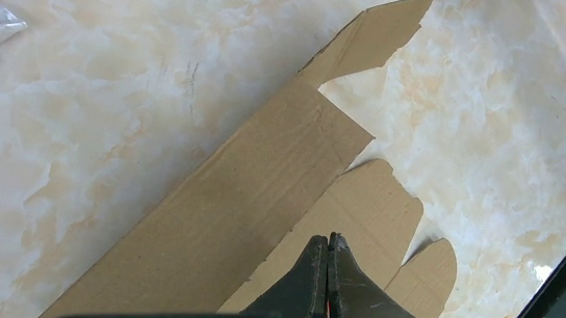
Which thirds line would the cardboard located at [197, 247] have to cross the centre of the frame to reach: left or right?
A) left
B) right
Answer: B
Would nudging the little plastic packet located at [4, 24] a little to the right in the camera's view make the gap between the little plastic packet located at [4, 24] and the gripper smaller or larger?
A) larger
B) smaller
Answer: B
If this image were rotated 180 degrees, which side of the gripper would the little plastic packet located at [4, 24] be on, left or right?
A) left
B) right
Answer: B
